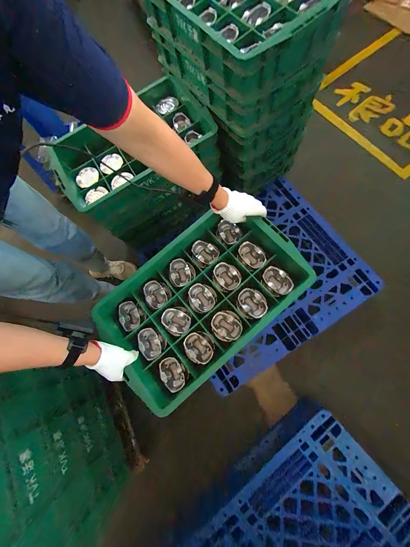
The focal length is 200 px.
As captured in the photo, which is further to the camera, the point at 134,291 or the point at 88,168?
the point at 88,168

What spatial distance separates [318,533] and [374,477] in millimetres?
254

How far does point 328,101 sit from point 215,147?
1016mm

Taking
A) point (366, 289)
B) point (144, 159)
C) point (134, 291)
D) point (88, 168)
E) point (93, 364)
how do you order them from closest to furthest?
point (144, 159) < point (93, 364) < point (134, 291) < point (88, 168) < point (366, 289)

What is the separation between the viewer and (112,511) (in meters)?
0.51

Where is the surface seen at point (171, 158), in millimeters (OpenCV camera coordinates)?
(-56, -190, 335)

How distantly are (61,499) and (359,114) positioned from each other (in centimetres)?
197.6

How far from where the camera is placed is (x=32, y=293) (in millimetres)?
633

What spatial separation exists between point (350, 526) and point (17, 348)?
1.07 m

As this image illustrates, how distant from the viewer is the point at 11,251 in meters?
0.53

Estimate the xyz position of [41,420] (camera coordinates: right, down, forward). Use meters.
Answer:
(-0.426, 0.381, 0.528)

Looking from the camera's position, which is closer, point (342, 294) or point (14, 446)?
point (14, 446)

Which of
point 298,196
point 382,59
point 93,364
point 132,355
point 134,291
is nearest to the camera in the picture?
point 93,364

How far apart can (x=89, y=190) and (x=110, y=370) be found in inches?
21.98

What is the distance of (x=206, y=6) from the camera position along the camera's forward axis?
1.745 feet

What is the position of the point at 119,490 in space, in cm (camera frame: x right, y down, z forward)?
(-23.7, 59.7, 55.9)

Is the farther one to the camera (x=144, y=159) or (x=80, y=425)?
(x=80, y=425)

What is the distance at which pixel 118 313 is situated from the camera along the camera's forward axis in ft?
1.84

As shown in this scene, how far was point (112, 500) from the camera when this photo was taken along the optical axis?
53.0 centimetres

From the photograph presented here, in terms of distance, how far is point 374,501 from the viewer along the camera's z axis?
25.91 inches

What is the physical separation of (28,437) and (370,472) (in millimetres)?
1034

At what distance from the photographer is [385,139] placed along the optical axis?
112.3 cm

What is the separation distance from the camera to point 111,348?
0.47 m
